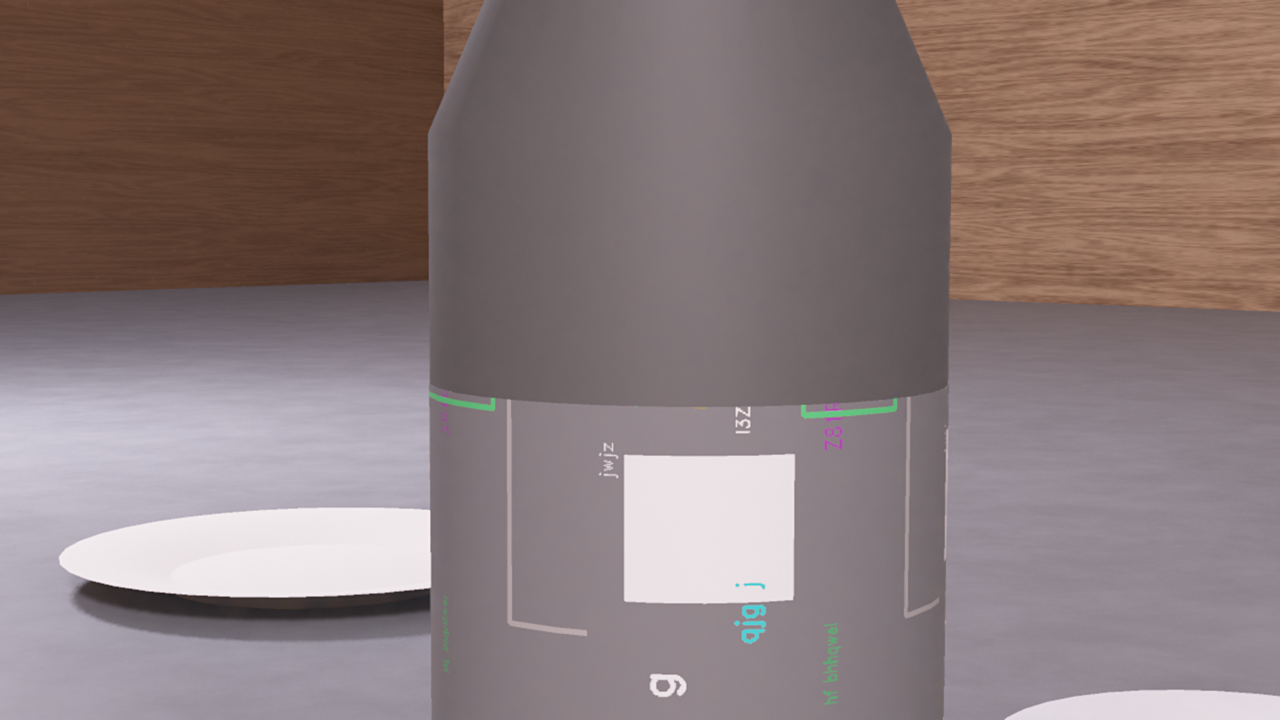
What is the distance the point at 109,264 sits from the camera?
4120mm

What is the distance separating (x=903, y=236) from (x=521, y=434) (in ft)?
0.188

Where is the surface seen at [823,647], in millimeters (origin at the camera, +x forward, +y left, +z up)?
(244, -24, -38)

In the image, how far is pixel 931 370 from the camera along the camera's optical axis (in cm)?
25.6

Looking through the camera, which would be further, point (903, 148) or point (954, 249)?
point (954, 249)

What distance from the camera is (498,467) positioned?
24.8 cm

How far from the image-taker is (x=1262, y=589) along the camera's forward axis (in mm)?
869

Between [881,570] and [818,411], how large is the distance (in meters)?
0.025

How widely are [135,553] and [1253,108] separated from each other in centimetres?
287.4

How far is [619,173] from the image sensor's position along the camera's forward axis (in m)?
0.236

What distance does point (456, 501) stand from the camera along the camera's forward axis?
256 millimetres

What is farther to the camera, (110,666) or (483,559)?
(110,666)

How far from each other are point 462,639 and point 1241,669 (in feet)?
1.747

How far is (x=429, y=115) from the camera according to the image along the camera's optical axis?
4.788 m

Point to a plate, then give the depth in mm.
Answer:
(268, 557), 923 mm

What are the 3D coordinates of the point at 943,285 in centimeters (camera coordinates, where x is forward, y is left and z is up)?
(26.0, -4.2, 1.0)

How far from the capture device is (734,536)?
239 millimetres

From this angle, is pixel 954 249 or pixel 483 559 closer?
pixel 483 559
